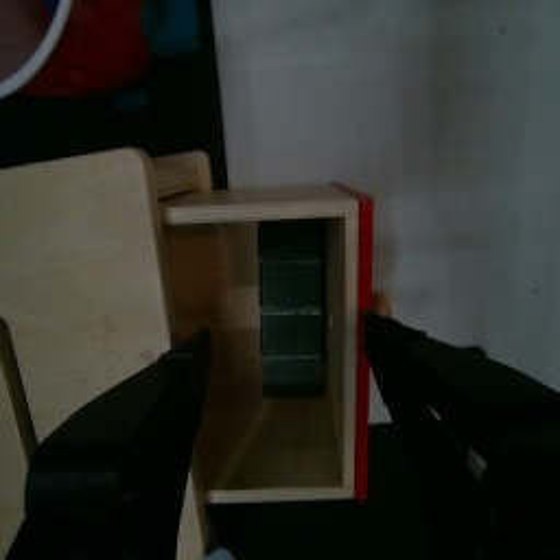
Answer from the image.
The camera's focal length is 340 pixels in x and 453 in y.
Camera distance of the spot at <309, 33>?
It's about 0.234 meters away.
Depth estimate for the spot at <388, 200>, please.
About 0.248 meters from the camera.
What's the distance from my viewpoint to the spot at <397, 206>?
Estimated at 0.249 meters.
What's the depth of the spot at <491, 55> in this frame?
Around 0.232 meters.
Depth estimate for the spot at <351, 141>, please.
Roughly 0.243 meters from the viewpoint.
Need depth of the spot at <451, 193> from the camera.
Roughly 0.246 meters from the viewpoint.
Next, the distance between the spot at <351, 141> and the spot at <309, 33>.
I get 0.062 meters.
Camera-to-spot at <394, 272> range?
I'd estimate 0.256 meters.
